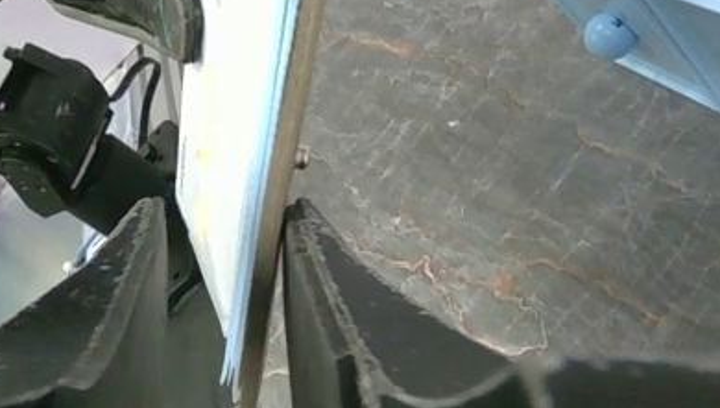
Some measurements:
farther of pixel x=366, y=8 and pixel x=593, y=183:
Pixel x=366, y=8
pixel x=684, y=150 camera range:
32.6 centimeters
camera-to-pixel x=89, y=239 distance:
62.9 centimeters
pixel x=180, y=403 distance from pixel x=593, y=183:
24.5 centimeters
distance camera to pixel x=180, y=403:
44.0 centimeters
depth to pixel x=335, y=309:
9.5 centimeters
